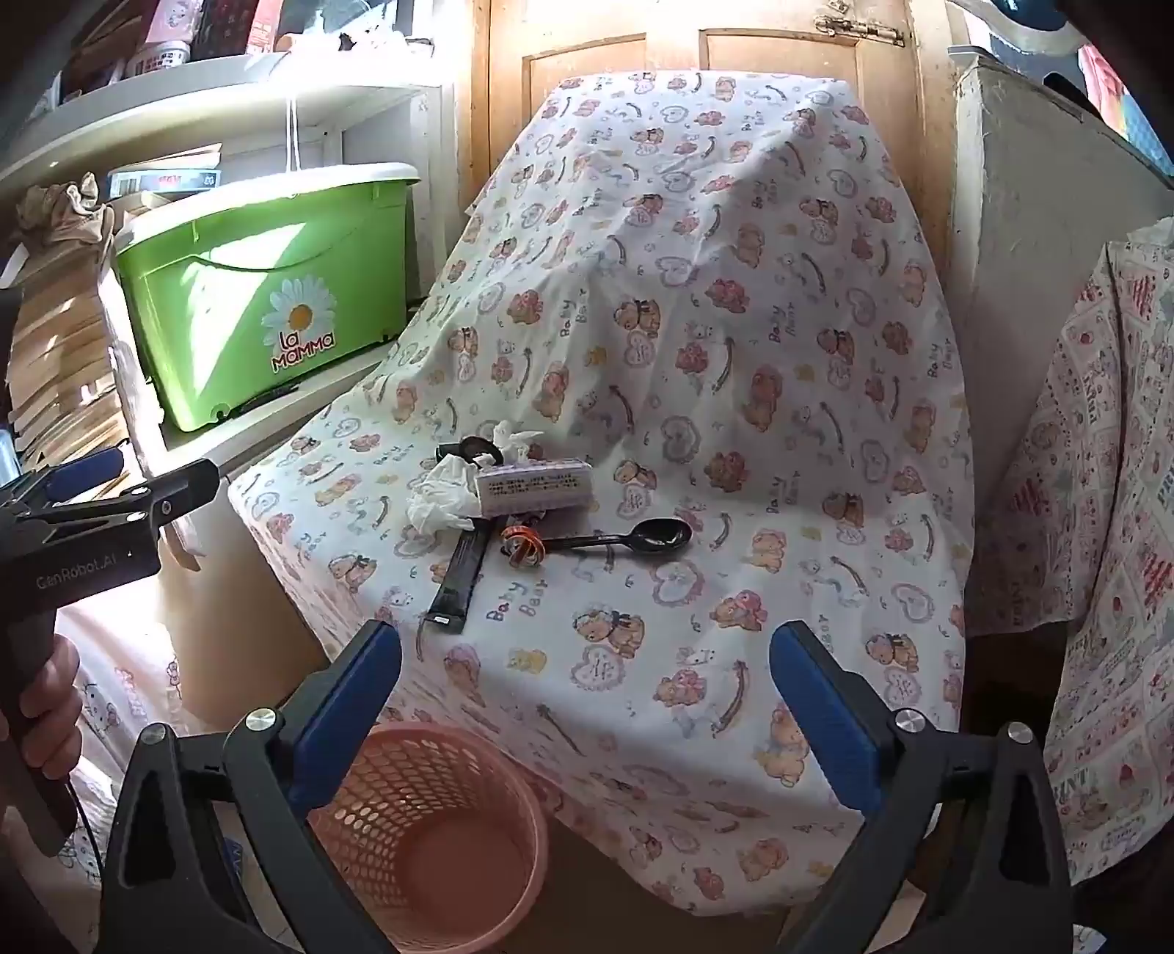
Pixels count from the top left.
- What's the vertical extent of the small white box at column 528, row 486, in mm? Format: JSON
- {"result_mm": 42}
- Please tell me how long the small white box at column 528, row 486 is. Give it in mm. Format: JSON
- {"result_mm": 71}
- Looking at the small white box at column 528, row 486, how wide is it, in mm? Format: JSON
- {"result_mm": 31}
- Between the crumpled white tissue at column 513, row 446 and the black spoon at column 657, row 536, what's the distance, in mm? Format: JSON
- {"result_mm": 137}
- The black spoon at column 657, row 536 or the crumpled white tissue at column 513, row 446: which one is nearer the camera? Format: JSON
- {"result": "black spoon"}
